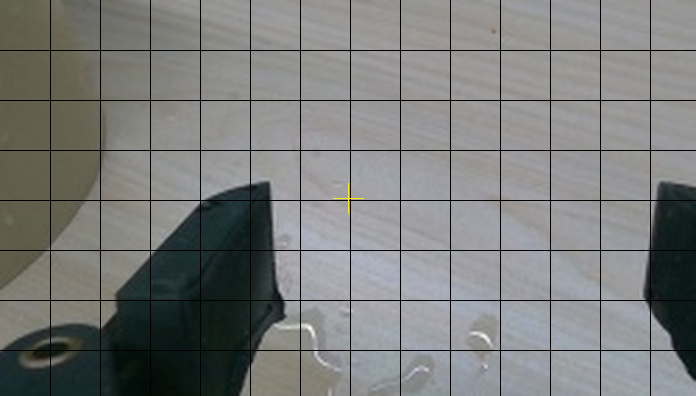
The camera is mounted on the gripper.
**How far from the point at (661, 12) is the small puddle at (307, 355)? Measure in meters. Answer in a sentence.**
It comes to 0.208 m.

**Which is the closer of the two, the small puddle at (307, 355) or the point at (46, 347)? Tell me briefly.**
Closer: the point at (46, 347)

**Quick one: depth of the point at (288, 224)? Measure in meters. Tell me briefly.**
Roughly 0.188 m from the viewpoint.

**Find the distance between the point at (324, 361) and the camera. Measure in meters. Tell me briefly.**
0.160 m, roughly.

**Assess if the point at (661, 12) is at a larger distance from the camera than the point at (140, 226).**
yep

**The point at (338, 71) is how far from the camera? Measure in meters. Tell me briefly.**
Depth: 0.232 m.

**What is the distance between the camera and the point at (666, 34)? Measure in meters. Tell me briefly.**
Maybe 0.237 m.

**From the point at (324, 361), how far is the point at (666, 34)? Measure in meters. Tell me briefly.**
Around 0.192 m, point to point.

